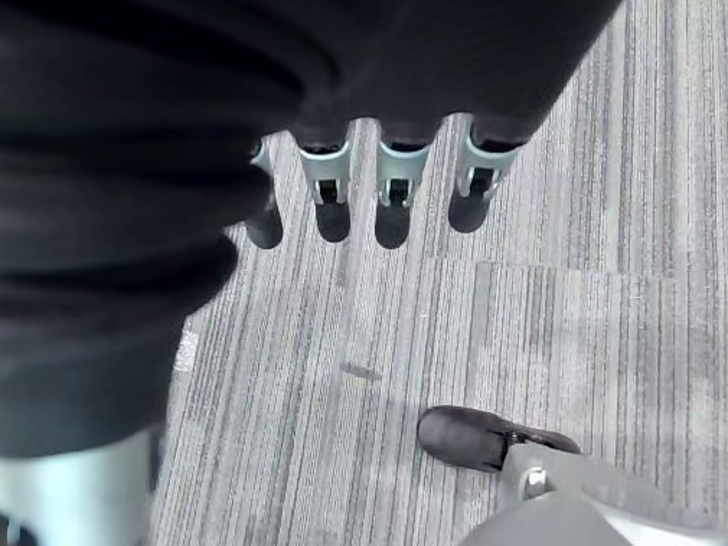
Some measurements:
Relative to the camera, the spot at x=470, y=172 sits at a depth of 171 mm.
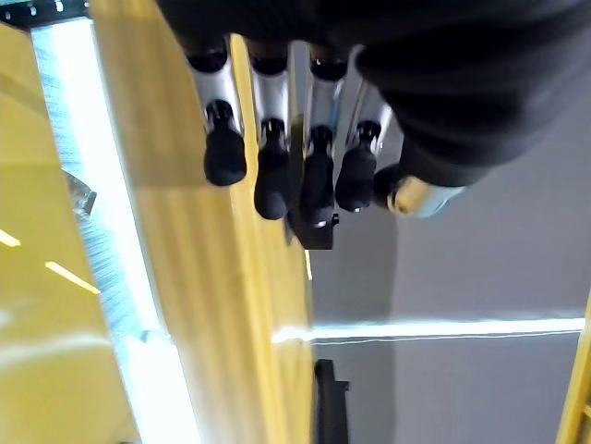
Relative to the camera, the spot at x=492, y=359 sits at a depth of 846 mm.
